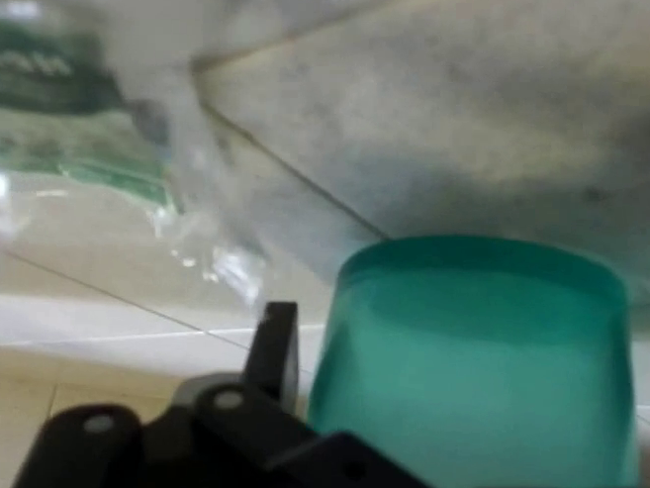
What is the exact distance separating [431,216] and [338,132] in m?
0.030

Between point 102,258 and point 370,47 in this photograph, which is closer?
point 370,47

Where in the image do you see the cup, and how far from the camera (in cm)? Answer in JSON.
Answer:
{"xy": [474, 368], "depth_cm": 12.3}

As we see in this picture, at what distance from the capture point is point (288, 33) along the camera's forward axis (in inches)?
3.37

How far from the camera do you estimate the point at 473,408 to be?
12.1 centimetres

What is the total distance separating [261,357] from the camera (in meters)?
0.132

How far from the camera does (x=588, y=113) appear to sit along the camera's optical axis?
0.092 metres

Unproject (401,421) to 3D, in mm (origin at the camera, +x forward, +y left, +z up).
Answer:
(122, -13, -30)

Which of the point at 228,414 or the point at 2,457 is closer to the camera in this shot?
the point at 228,414

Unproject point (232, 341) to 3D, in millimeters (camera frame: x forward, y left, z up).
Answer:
(248, 31, -33)

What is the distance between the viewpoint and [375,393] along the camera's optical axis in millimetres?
127

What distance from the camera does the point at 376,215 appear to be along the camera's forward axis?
130 millimetres

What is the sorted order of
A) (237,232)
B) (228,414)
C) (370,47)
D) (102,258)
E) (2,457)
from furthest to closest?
1. (2,457)
2. (102,258)
3. (237,232)
4. (228,414)
5. (370,47)

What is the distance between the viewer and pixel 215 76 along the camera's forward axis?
96 millimetres

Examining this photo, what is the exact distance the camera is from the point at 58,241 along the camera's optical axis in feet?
0.566

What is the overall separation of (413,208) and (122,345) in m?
0.190
